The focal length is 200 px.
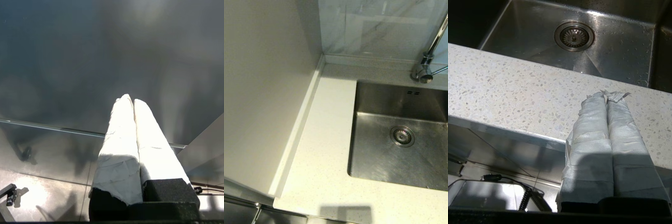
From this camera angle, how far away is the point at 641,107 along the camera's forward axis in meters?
0.24

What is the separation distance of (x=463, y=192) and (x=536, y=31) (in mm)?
642

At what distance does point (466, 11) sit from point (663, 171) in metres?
0.56

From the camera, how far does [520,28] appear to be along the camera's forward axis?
2.036 feet

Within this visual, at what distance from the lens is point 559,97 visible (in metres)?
0.25

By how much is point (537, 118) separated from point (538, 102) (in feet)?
0.07

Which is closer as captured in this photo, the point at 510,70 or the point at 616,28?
the point at 510,70

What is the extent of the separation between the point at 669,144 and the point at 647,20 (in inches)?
19.83

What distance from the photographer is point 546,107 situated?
0.805ft

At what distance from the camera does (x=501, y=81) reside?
0.871 ft

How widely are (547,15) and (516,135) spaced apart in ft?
1.67

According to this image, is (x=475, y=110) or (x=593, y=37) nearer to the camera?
(x=475, y=110)

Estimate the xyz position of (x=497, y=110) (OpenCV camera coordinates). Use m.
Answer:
(-0.073, -0.002, 0.248)

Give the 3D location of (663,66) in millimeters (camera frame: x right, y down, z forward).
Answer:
(243, -107, 441)

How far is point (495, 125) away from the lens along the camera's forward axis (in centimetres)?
24.0

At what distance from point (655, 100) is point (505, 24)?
1.779 ft

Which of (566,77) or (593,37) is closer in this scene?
(566,77)

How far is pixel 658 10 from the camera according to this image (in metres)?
0.54

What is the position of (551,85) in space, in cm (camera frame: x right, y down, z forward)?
(-0.9, -3.4, 25.9)

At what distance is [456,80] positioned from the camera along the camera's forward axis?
10.64 inches

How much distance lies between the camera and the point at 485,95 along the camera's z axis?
258 millimetres
